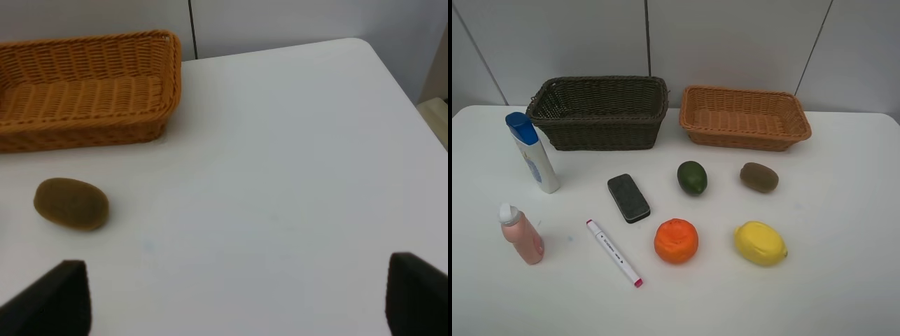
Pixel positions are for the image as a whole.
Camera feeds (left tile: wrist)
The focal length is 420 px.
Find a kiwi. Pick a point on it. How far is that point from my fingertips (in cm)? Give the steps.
Where the fingertips would meet: at (239, 279), depth ≈ 12.0 cm
Kiwi: at (72, 203), depth ≈ 43.0 cm
Forward = object depth − fingertip depth = 43.0 − 12.0 = 31.0 cm
Right of the fingertips ≈ -15.7 cm
Down from the fingertips ≈ 0.2 cm
Total distance = √(forward² + right² + down²) = √(31.0² + (-15.7)² + 0.2²) = 34.7 cm
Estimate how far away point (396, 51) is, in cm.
72.3
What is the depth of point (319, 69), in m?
0.638
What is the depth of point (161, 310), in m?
0.389
